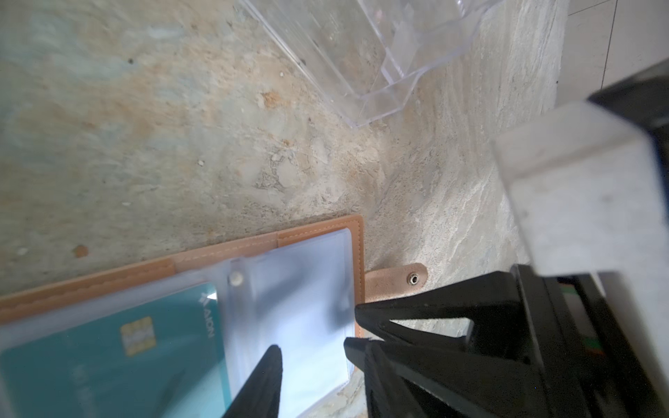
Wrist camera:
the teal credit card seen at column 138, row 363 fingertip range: 66 millimetres
